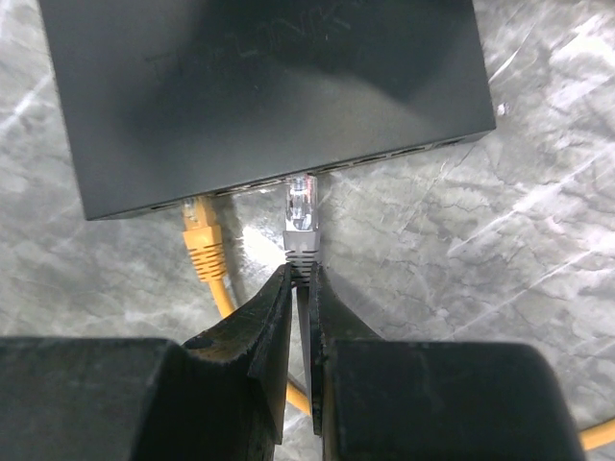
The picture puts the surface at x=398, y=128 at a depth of 13 cm.
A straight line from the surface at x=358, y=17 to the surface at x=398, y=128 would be 4 cm long.
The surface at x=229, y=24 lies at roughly 14 cm from the camera.
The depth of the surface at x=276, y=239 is 16 cm.
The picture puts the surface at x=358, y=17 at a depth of 13 cm.
